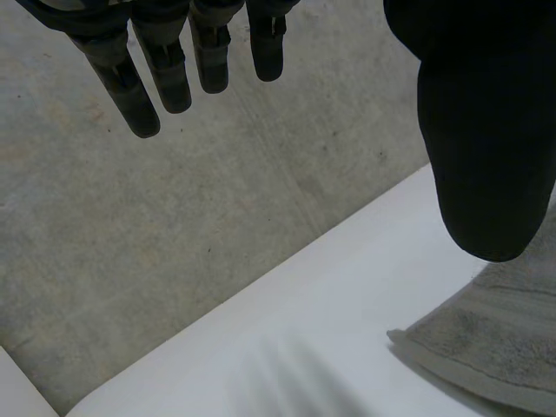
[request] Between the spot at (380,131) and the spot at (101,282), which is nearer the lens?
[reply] the spot at (101,282)
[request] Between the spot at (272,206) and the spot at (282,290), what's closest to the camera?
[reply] the spot at (282,290)
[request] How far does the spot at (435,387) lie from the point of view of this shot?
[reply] 24.4 centimeters
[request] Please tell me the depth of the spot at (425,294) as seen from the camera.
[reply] 34.5 centimeters
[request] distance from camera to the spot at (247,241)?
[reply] 67.0 centimeters
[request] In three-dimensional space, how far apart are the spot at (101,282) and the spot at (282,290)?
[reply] 32.1 centimeters
